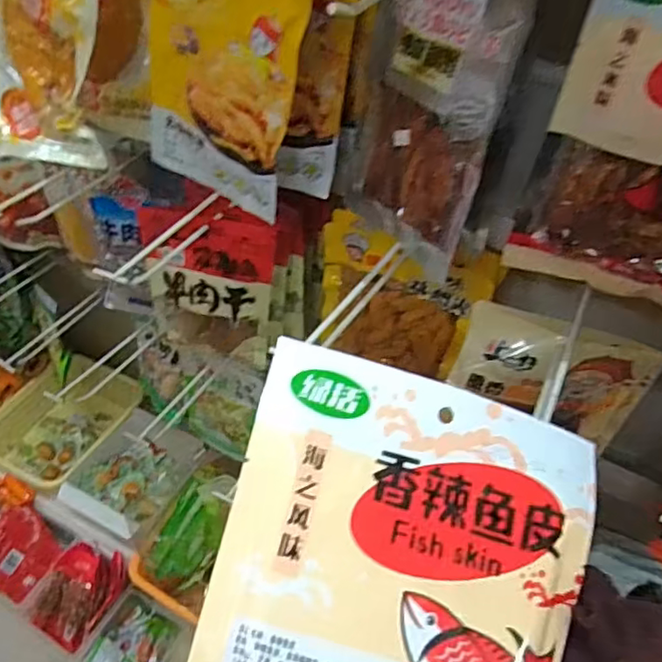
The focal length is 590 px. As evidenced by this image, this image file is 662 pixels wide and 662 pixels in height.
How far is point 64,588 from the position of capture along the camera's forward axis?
3.806 ft

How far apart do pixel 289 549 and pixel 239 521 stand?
0.99 inches

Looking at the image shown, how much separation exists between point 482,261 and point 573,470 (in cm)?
35.2

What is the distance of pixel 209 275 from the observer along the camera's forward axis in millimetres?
718

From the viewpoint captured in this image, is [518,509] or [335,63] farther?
[335,63]

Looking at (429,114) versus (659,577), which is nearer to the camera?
(429,114)

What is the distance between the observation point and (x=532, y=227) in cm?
58.1

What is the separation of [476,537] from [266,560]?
9.9 cm

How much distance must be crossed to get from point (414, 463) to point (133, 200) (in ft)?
2.053

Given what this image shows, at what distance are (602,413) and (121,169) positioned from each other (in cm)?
65.4

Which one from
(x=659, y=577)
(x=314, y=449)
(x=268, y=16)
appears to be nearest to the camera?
(x=314, y=449)

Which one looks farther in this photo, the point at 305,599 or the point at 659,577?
the point at 659,577

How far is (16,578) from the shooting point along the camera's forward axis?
1191 mm

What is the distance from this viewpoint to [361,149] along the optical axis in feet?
2.083

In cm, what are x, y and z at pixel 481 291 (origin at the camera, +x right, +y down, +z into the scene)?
(15.1, -3.8, 63.8)

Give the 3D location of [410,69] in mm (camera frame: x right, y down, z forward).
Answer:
(64, -219, 532)

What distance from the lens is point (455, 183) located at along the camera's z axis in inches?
20.74

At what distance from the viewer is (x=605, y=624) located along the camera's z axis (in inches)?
10.61

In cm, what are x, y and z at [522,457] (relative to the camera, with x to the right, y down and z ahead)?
(9.1, 6.2, 29.2)

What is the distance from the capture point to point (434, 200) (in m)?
0.551

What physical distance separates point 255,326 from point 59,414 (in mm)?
945

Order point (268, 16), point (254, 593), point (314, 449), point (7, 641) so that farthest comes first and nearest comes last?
point (7, 641)
point (268, 16)
point (314, 449)
point (254, 593)

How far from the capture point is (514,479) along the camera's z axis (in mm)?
289
